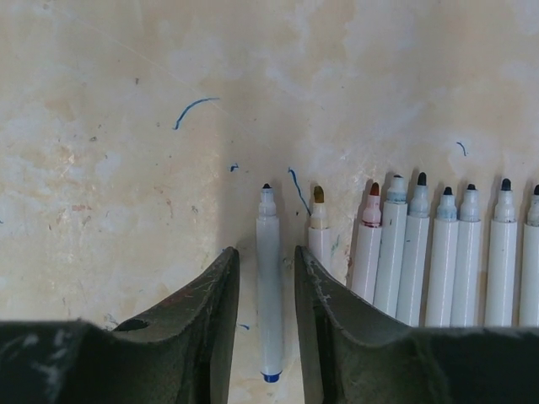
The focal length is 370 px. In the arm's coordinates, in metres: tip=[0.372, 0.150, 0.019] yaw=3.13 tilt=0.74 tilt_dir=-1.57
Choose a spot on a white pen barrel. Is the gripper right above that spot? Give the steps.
White pen barrel: at (503, 229)
Going straight down, the gripper lands at: (267, 253)
Offset right in the picture ≈ 0.094 m
Offset up in the picture ≈ 0.011 m
Picture right, in the arm's axes = (cos(yaw), sin(yaw)) = (cos(3.13), sin(3.13)) = (-1.000, 0.012)
Picture up, in the arm's axes = (-sin(yaw), cos(yaw)) = (-0.012, -1.000)
Move = offset right × picture right + offset up × picture up = 0.094 × (-1.000, 0.012) + 0.011 × (-0.012, -1.000) = (-0.094, -0.010) m
New position = tip + move = (0.372, 0.150) + (-0.094, -0.010) = (0.278, 0.140) m
Distance to move = √((-0.094)² + (-0.010)²) = 0.095 m
Lined up (within 0.02 m)? 0.095 ≥ 0.02, so no
